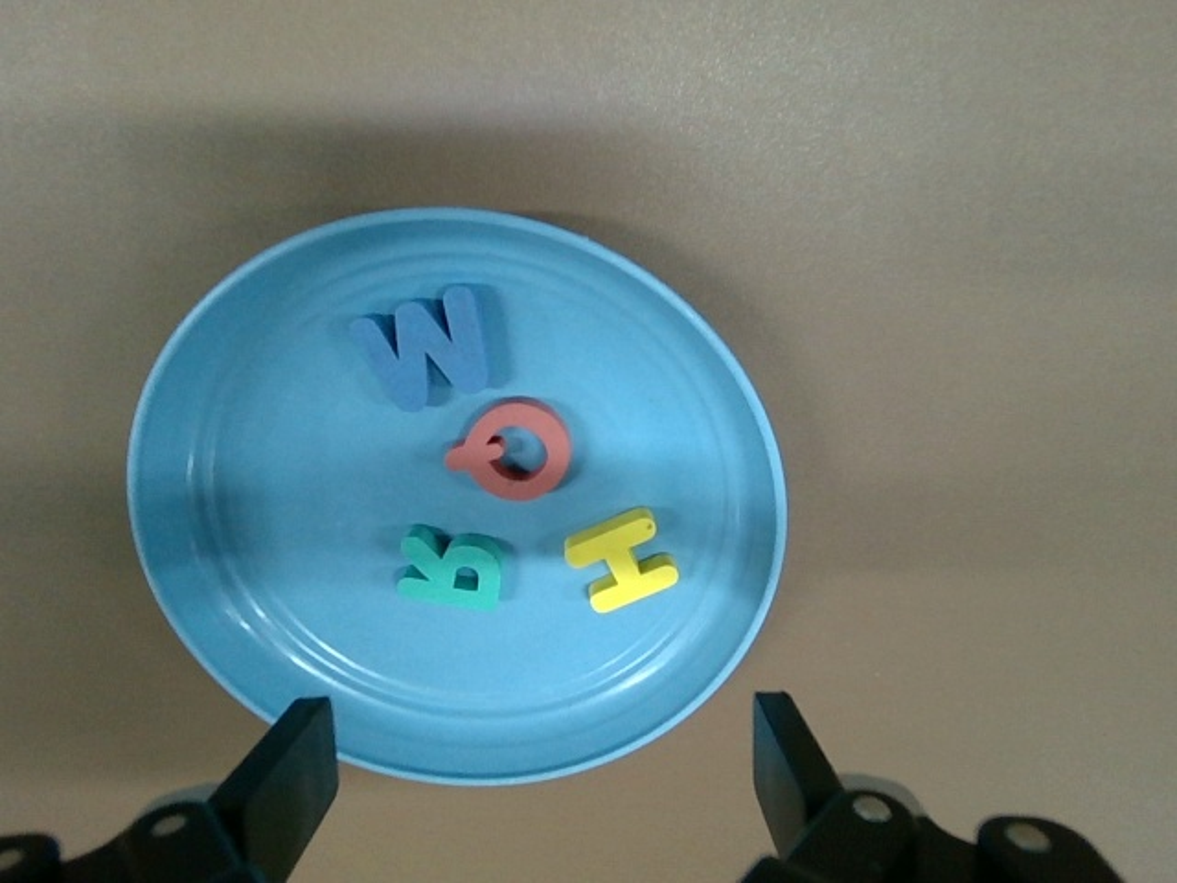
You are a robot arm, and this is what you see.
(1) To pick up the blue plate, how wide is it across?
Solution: 7.6 inches
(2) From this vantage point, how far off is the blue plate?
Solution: 9.0 inches
